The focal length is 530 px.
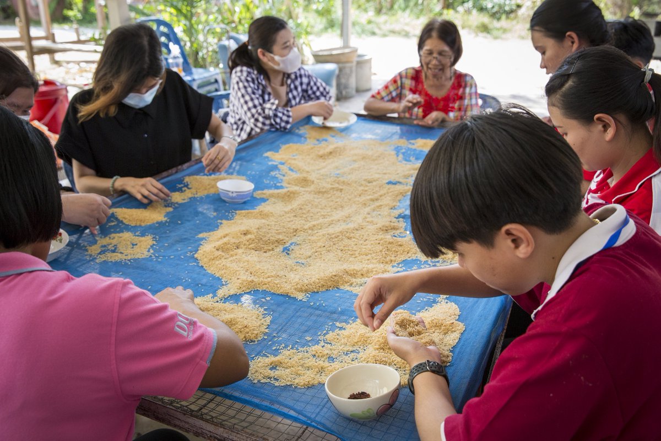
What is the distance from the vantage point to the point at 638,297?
92 centimetres

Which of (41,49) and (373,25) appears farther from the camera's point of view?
(373,25)

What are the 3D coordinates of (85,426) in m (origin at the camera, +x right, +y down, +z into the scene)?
(-0.48, 0.40, 1.03)

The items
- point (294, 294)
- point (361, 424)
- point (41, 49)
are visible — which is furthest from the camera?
point (41, 49)

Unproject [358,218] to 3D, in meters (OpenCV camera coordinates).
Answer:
(0.12, -0.01, 2.24)

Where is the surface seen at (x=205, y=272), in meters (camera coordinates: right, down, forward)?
(-0.44, 0.18, 1.83)

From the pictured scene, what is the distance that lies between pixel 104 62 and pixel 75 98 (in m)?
0.25

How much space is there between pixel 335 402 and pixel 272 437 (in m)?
0.16

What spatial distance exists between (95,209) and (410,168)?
1541mm

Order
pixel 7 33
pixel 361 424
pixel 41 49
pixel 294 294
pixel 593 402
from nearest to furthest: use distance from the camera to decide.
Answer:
pixel 593 402
pixel 361 424
pixel 294 294
pixel 41 49
pixel 7 33

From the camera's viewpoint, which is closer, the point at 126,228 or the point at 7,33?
the point at 126,228

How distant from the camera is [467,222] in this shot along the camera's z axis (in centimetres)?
99

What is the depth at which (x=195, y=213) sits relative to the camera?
230 cm

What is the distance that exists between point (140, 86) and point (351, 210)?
118cm

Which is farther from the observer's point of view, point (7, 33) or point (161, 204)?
point (7, 33)

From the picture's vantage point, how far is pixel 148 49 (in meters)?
2.47

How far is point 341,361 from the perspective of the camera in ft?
4.54

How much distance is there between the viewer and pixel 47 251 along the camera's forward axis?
44.8 inches

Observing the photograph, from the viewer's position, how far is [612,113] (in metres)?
1.68

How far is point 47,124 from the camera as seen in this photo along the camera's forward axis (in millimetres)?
5055

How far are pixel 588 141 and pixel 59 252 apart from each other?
189 cm

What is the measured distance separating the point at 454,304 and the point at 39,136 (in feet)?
3.94

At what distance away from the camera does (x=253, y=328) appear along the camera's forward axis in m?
1.50
